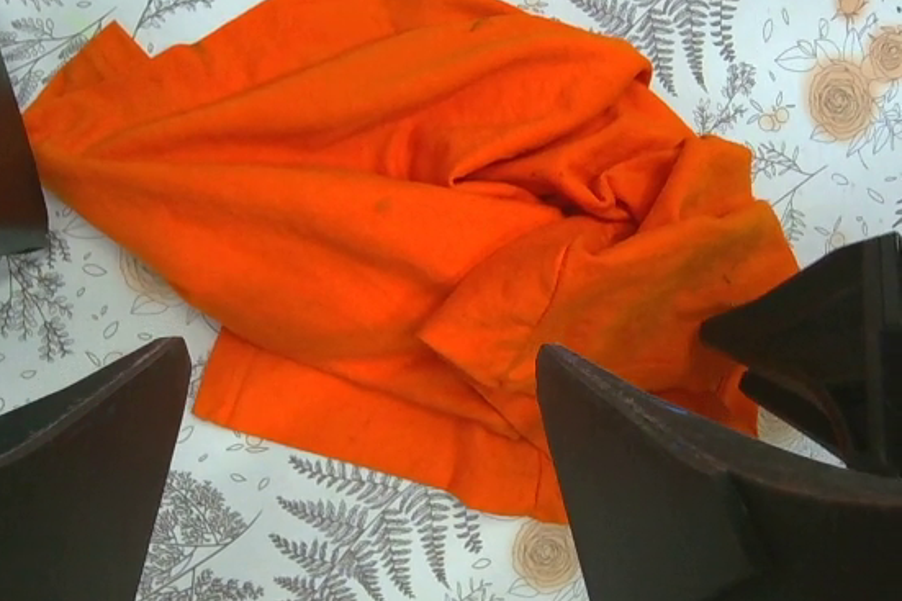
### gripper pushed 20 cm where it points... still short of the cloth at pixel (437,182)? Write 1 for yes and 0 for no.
0

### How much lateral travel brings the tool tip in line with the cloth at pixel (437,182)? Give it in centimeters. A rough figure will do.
3 cm to the right, more or less.

